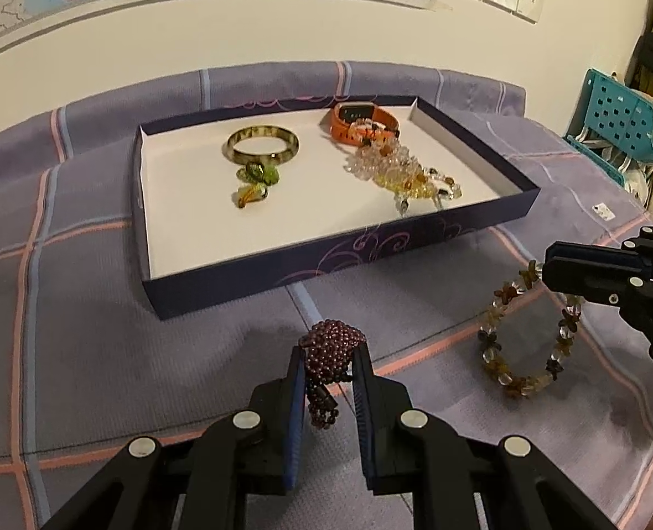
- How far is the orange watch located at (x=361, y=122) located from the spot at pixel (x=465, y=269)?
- The direct distance between the orange watch located at (x=361, y=122) and the spot at pixel (x=465, y=269) works out to 166 mm.
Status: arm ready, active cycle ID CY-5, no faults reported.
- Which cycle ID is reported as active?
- CY-5
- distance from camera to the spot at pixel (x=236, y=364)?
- Judging by eye, the spot at pixel (x=236, y=364) is 152 mm from the camera.
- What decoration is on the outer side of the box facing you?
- Purple swirls
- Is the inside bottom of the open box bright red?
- No, the inside bottom of the box is white or cream.
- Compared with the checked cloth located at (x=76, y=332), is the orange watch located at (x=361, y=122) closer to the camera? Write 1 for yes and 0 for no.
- 0
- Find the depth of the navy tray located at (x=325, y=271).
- From where the picture was taken, the navy tray located at (x=325, y=271) is about 192 mm away.
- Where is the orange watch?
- The orange watch is in the open box, near its back edge.
